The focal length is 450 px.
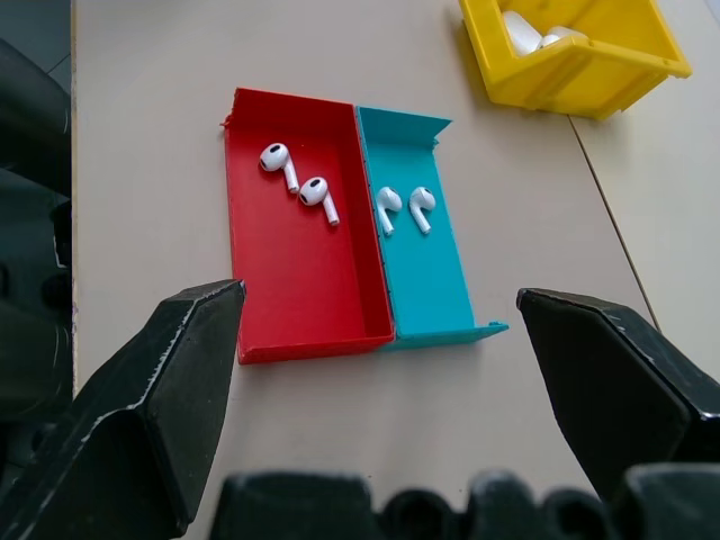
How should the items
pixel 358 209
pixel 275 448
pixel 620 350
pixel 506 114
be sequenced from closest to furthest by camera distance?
pixel 620 350 → pixel 275 448 → pixel 358 209 → pixel 506 114

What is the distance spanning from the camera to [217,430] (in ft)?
0.270

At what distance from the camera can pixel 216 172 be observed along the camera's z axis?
0.255 meters

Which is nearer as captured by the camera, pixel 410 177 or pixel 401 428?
pixel 401 428

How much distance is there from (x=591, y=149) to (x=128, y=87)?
38.2 centimetres

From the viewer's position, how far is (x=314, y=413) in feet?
0.725

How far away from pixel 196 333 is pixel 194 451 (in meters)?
0.019

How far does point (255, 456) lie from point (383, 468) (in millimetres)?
64

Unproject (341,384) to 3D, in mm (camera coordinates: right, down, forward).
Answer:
(-7, 60, 232)

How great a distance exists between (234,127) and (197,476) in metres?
0.232

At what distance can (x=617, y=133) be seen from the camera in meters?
0.435

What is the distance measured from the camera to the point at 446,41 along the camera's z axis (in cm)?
39.1

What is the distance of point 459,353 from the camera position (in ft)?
0.869

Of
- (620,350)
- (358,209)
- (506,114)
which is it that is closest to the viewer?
(620,350)

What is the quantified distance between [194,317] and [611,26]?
18.77 inches

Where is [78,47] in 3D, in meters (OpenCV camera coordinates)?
(-0.159, -0.127, 0.252)

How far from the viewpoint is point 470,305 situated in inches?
11.09

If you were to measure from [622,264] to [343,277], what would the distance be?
0.825ft

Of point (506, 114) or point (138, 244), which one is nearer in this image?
point (138, 244)

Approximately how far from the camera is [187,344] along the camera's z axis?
0.068 m

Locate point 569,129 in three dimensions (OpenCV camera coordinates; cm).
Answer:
(20.0, -12.9, 40.7)

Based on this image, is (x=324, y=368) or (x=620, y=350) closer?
(x=620, y=350)

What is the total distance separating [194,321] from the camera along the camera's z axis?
0.072 m
